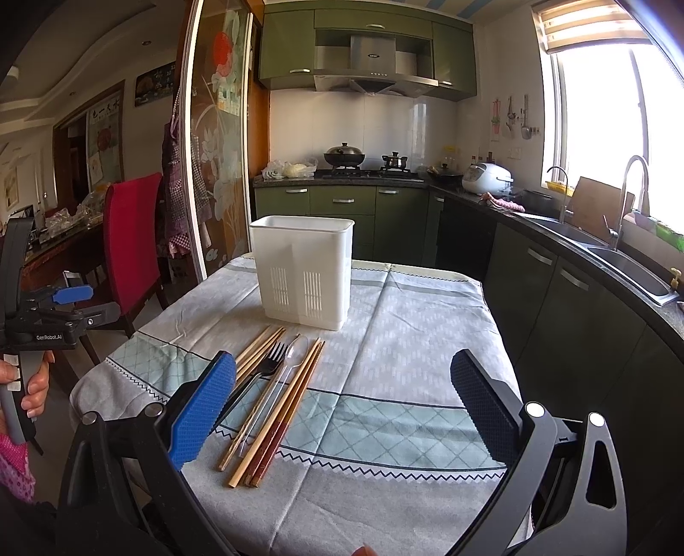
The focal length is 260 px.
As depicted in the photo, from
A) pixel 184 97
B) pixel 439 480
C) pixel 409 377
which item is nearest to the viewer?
pixel 439 480

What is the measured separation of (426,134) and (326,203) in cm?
125.3

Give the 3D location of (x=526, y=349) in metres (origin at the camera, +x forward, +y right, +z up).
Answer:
(0.807, 0.720, -0.259)

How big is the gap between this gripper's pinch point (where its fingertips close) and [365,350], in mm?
243

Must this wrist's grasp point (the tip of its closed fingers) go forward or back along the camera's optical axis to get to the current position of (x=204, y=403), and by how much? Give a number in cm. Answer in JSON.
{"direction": "back", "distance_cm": 5.0}

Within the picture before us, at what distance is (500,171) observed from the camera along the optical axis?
133.3 cm

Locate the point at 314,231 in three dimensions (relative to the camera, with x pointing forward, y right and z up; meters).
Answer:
(0.333, -0.032, 0.065)

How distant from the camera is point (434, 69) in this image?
148.2 cm

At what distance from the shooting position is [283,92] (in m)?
1.89

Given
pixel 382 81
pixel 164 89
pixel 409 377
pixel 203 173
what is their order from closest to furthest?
pixel 409 377, pixel 203 173, pixel 382 81, pixel 164 89

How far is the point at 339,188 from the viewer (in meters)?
1.80

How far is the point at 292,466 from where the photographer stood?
208 mm

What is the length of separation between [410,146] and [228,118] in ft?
5.36

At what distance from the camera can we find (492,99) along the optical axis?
146.6 centimetres

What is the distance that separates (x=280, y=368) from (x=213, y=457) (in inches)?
5.92

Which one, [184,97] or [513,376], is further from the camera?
[184,97]

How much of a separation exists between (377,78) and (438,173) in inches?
34.24

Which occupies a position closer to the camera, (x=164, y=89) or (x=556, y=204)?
(x=556, y=204)

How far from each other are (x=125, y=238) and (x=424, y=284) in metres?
1.17

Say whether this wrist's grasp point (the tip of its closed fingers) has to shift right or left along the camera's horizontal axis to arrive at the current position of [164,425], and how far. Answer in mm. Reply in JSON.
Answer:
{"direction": "left", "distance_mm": 57}

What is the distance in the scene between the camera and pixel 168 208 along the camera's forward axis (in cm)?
116.3

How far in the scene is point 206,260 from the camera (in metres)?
1.13

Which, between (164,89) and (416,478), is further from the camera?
(164,89)

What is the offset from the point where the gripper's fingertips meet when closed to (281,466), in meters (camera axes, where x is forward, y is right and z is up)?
(0.078, -0.057, -0.143)

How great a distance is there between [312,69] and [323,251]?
1954 millimetres

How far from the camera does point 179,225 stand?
1.19 m

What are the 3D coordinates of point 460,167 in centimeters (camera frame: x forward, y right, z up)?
(203.5, 108.3, 103.0)
